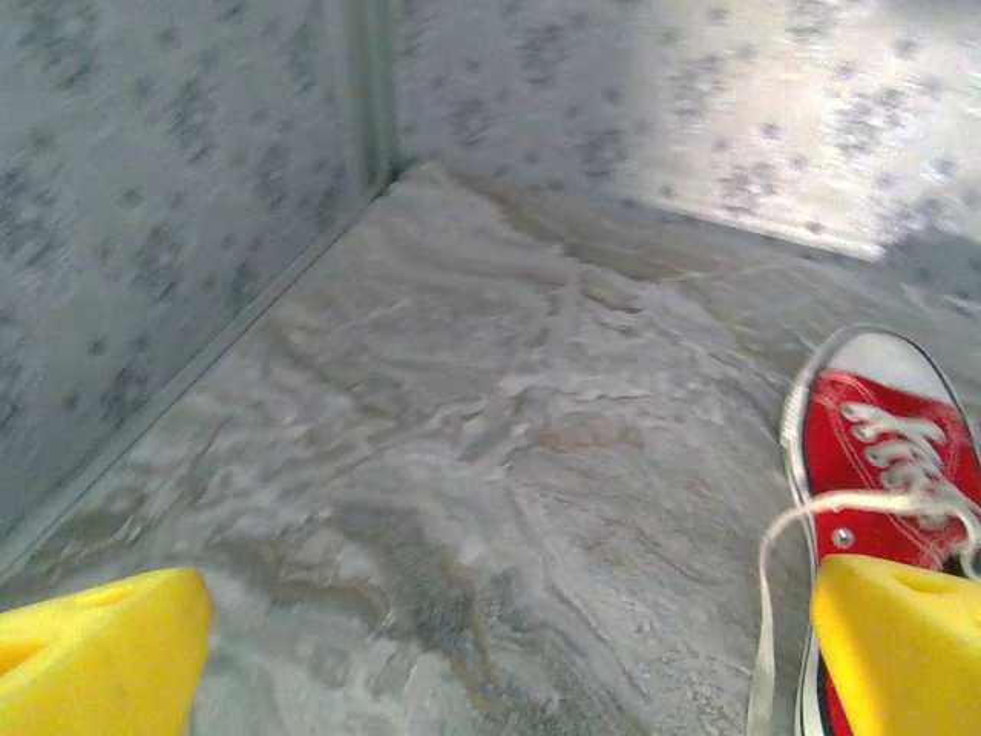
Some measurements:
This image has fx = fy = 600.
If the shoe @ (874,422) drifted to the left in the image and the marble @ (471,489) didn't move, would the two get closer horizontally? Yes.
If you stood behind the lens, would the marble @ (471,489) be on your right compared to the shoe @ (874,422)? No.
